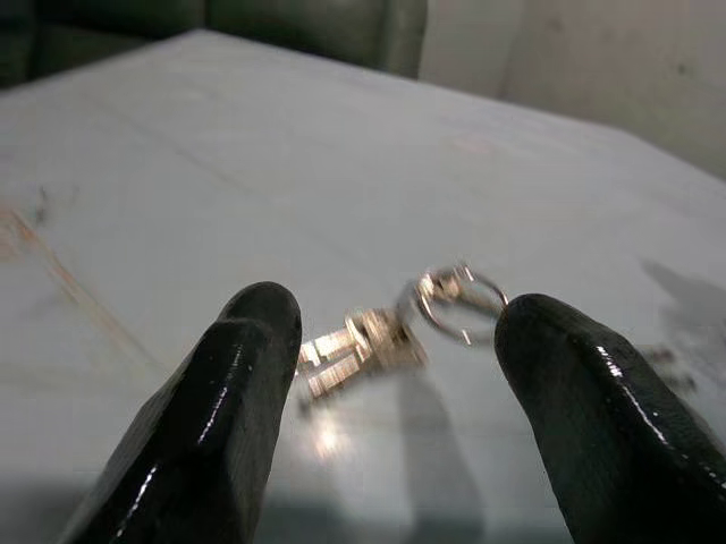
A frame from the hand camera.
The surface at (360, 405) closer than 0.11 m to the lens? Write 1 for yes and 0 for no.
0

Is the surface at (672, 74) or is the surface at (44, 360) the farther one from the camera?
the surface at (672, 74)

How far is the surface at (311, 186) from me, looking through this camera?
0.295 m

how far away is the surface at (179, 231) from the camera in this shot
0.214 m

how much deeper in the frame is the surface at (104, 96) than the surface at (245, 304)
0.282 m

